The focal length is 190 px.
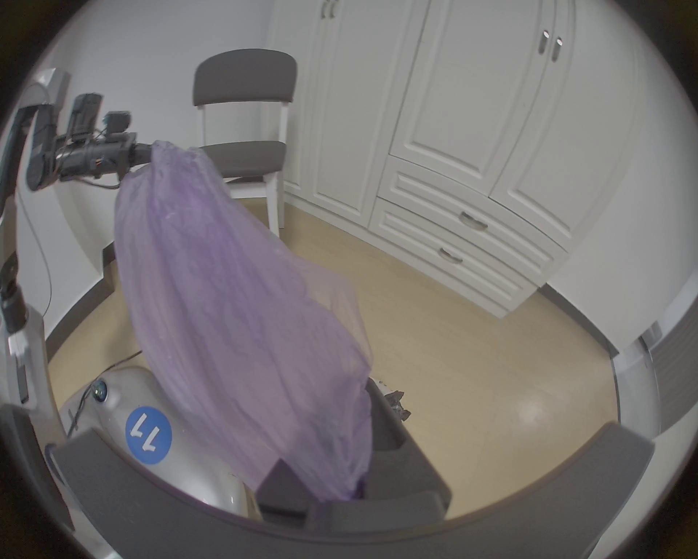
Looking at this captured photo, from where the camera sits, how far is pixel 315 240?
2.995ft

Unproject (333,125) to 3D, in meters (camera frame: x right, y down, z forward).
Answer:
(-0.068, -0.660, 0.664)

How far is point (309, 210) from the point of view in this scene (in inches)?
41.47

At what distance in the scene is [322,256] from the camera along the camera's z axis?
0.846 meters

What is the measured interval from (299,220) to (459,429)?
1.163 m

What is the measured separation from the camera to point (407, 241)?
82.5 centimetres

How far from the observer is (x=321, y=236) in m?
0.942

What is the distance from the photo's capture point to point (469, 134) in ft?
1.473

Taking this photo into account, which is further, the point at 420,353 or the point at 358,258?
the point at 358,258

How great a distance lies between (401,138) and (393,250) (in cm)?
50.0

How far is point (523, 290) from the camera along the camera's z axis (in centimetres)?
61.5

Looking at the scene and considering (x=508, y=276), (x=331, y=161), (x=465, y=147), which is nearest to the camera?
(x=465, y=147)

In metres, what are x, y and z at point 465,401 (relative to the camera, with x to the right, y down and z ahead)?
(0.384, 0.403, 0.497)

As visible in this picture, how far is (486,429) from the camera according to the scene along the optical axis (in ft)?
1.408

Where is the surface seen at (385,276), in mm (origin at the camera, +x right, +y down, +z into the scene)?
(160, -16, 827)

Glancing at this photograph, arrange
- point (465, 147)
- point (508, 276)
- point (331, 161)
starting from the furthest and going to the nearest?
point (331, 161) > point (508, 276) > point (465, 147)

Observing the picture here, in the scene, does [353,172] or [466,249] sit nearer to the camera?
[466,249]

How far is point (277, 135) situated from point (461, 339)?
130.8 cm

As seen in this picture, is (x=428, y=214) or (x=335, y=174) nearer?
(x=428, y=214)

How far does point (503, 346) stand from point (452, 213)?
2.019 ft

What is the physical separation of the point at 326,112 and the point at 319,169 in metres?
0.271

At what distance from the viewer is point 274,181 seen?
42.7 cm

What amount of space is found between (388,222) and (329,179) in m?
0.355
